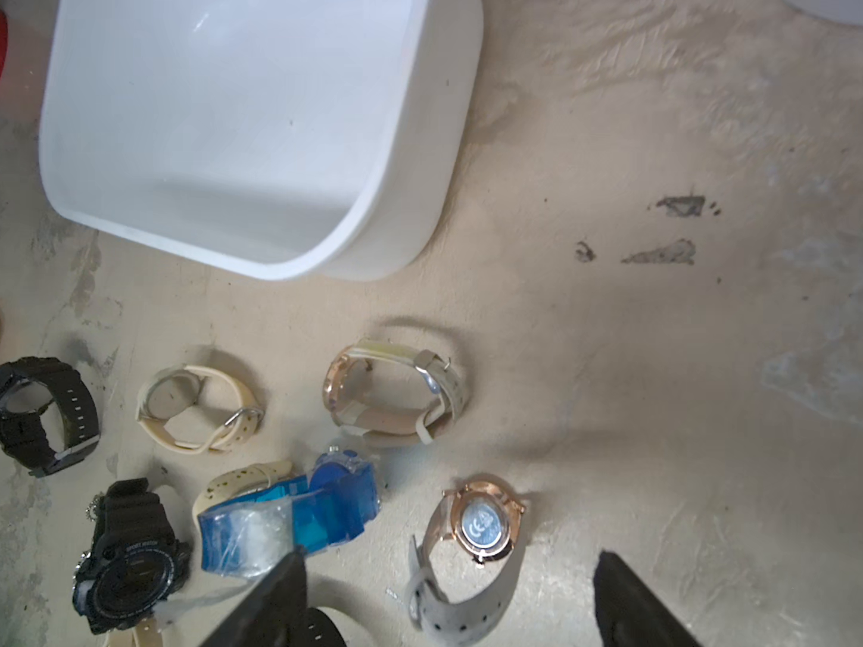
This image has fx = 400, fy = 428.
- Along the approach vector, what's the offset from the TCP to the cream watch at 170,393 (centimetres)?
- 14.8 cm or so.
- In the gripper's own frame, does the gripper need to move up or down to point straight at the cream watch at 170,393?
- It's down.
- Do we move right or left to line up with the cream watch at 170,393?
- Left, no doubt.
